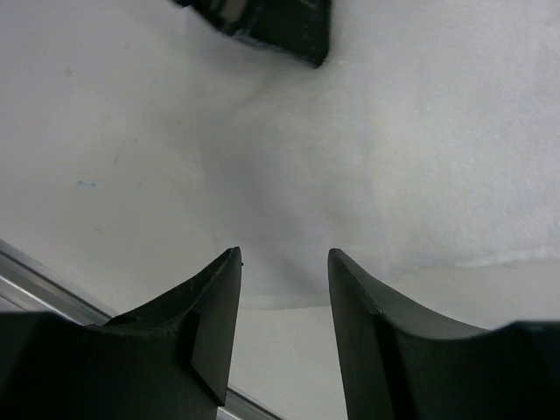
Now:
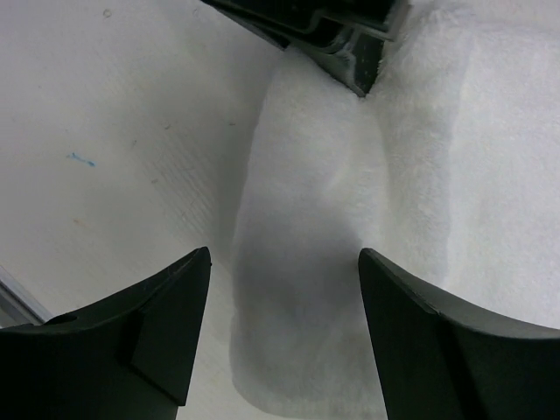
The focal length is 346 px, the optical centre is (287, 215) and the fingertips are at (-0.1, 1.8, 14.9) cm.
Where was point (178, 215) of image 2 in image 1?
[165, 203]
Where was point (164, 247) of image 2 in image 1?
[162, 231]
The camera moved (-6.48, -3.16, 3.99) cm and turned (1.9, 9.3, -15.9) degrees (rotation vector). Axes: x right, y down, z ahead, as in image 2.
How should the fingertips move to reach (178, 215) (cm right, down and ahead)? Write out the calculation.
Match in image 1: (165, 203)
Lens distortion: small
Without the rotation = (165, 203) rotated by (-1.9, -9.3, 15.9) degrees = (106, 170)
Disparity in x = 106 - 178 = -72 px
Pixels from centre = 106 - 287 = -181 px
Depth = (focal length * move right - pixels from centre * move ahead) / disparity = (346 * (-6.48) - (-181) * 3.99) / (-72) = (-2242.08 - (-722.19)) / (-72) = -1519.89 / (-72) = 21.1 cm
Right of the camera = (x - centre x) * depth / focal length = (178 - 287) * 21.1 / 346 = -6.6 cm
Down from the camera = (y - centre y) * depth / focal length = (215 - 215) * 21.1 / 346 = 0.0 cm
Offset = (right, down, depth) - fingertips = (-6.6, 0.0, 21.1) - (-0.1, 1.8, 14.9) = (-6.5, -1.8, 6.2) cm
Would closing now pinch that exact spot? no
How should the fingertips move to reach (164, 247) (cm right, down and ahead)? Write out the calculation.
Match in image 1: (162, 231)
Lens distortion: small
Without the rotation = (162, 231) rotated by (-1.9, -9.3, 15.9) degrees = (93, 198)
Disparity in x = 93 - 164 = -71 px
Pixels from centre = 93 - 287 = -194 px
Depth = (focal length * move right - pixels from centre * move ahead) / disparity = (346 * (-6.48) - (-194) * 3.99) / (-71) = (-2242.08 - (-774.06)) / (-71) = -1468.02 / (-71) = 20.7 cm
Right of the camera = (x - centre x) * depth / focal length = (164 - 287) * 20.7 / 346 = -7.4 cm
Down from the camera = (y - centre y) * depth / focal length = (247 - 215) * 20.7 / 346 = 1.9 cm
Offset = (right, down, depth) - fingertips = (-7.4, 1.9, 20.7) - (-0.1, 1.8, 14.9) = (-7.3, 0.1, 5.8) cm
Would closing now pinch that exact spot? no
